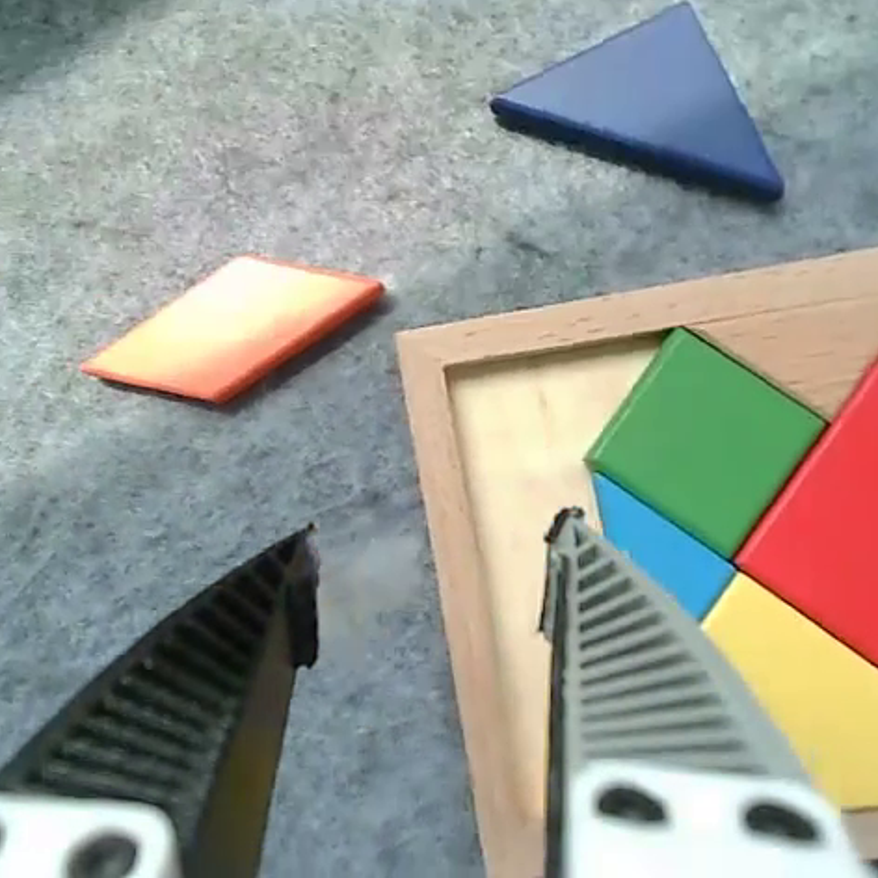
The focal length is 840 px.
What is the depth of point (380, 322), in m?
0.198
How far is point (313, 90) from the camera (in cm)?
20.4
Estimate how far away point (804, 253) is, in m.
0.185
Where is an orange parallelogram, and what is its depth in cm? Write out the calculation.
Pixel: (237, 324)
Edge pixels: (202, 281), (265, 377)
Size in pixels = sqrt((265 - 202)**2 + (377 - 281)**2) = 115 px
Actual size ~ 2.7 cm
Depth = focal length * actual size / size in pixels = 840 * 2.7 / 115 = 19.7 cm
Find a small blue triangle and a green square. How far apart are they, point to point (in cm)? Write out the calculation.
Small blue triangle: at (663, 549), depth ~ 17.6 cm
Green square: at (704, 438), depth ~ 17.5 cm
Difference across the image ~ 2.5 cm
Depth difference = 17.6 - 17.5 = 0.1 cm
Total distance = sqrt(difference across the image**2 + depth difference**2) = sqrt(2.5**2 + 0.1**2) = 2.5 cm
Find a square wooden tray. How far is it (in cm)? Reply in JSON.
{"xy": [438, 452], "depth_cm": 18.5}
